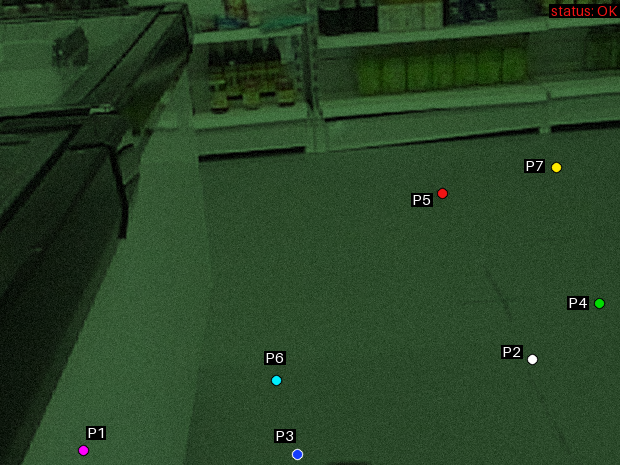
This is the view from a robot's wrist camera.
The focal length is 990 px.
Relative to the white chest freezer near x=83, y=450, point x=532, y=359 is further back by 1.51m.
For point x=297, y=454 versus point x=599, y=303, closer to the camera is point x=297, y=454.
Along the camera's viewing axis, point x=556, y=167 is 3.56m out.
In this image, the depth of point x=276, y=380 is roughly 2.20m.
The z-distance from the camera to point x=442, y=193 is 3.38m.
